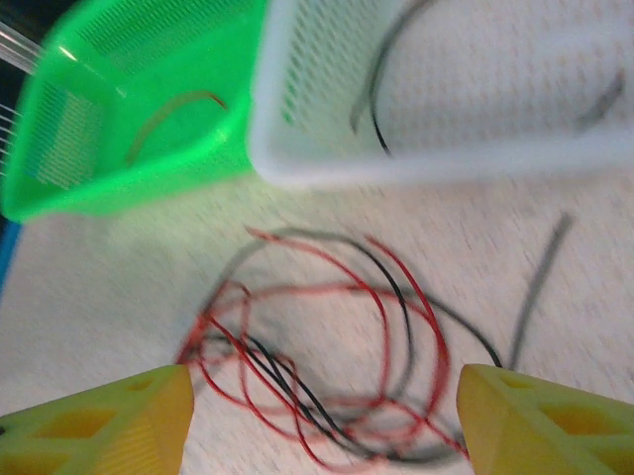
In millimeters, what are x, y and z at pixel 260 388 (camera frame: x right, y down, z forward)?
(-46, 116, 306)

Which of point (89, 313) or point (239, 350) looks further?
point (89, 313)

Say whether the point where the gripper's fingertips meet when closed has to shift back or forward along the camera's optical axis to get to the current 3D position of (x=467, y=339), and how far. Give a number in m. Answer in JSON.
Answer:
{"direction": "forward", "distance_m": 0.146}

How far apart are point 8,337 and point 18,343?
1.30 inches

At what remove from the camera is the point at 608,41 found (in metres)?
0.237

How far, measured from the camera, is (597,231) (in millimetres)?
219

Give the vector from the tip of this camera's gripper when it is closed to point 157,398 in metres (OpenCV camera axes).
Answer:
(-0.033, -0.003, -0.017)

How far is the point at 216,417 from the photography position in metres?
0.320

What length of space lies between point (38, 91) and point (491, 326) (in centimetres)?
56.1

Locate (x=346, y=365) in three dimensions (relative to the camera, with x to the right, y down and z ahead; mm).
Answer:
(20, 88, 275)

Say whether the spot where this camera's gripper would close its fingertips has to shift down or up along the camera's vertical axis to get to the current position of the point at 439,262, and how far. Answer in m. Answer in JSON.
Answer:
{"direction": "up", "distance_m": 0.020}

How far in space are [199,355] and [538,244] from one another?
0.925 feet

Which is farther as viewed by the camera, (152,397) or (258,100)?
(258,100)

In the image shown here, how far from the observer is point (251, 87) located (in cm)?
25.8

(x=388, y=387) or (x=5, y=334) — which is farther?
(x=5, y=334)

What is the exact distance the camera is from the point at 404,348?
10.12 inches

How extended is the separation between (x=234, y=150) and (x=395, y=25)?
171 mm

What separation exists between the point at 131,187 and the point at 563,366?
370mm

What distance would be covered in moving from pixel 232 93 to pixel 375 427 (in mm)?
350

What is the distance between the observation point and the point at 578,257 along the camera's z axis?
8.68 inches

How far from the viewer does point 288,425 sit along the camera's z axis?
285 millimetres

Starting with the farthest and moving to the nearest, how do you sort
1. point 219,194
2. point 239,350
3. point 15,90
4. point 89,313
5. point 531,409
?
1. point 15,90
2. point 89,313
3. point 219,194
4. point 239,350
5. point 531,409

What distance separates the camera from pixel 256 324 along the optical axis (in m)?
0.325

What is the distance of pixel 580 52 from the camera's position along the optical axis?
244mm

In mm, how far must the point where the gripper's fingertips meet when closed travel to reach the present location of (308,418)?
202

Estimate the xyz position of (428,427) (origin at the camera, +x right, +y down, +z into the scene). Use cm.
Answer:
(6.8, 11.5, 23.7)

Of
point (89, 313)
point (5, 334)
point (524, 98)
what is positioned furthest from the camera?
point (5, 334)
